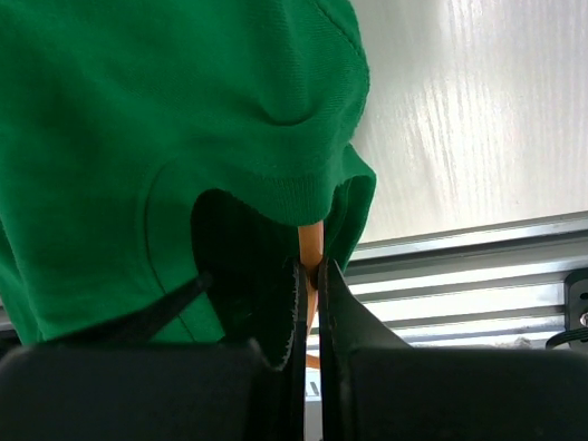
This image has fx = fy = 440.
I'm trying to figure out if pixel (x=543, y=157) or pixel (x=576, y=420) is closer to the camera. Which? Should be pixel (x=576, y=420).
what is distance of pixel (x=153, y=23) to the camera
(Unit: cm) Somewhere near 15.0 cm.
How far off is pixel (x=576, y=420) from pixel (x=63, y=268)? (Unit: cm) Roughly 18.2 cm in a straight line.
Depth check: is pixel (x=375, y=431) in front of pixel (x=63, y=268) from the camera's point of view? Yes.
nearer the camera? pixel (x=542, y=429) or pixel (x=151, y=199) Pixel (x=542, y=429).
